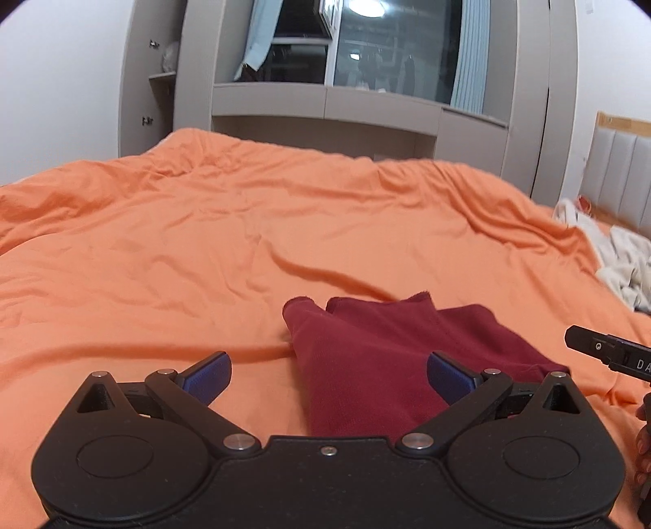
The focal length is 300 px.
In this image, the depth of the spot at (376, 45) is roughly 78 inches.
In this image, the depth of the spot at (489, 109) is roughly 67 inches.
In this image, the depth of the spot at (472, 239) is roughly 27 inches.
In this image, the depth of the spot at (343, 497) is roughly 2 inches.
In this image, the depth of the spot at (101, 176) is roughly 23 inches.
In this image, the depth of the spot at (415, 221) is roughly 28 inches.
